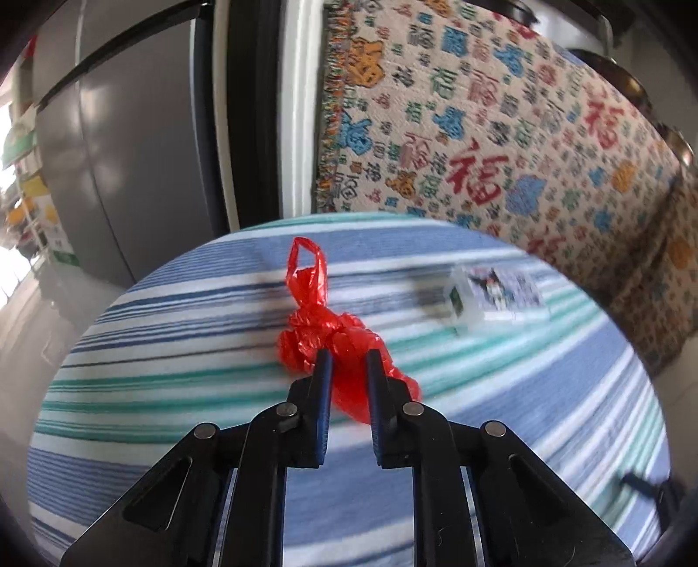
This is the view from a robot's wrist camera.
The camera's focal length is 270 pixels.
Is the camera more than 58 mm away from the point at <320, 372>? Write 1 for yes and 0 for no. Answer: 1
Is there a striped table in this image? Write 1 for yes and 0 for no. Answer: 1
Estimate depth: the crumpled red plastic bag. No need to be exact. Answer: 133 mm
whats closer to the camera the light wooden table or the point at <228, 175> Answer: I can't tell, because I don't see any light wooden table.
